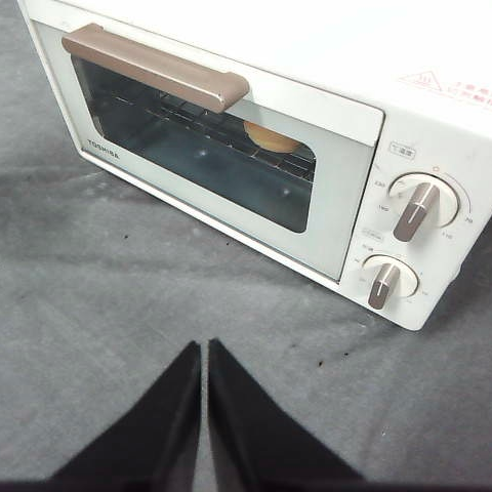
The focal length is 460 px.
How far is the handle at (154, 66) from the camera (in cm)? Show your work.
Real span ≈ 2.5 cm
Edge pixels: (148, 85), (160, 50)
Span in the image = sqrt((160 - 148)^2 + (85 - 50)^2) = 37 px
Depth = focal length * real span / span in the image = 460 * 2.5 / 37 = 31.1 cm
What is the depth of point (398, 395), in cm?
34.2
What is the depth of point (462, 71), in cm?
23.5
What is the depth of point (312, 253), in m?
0.359
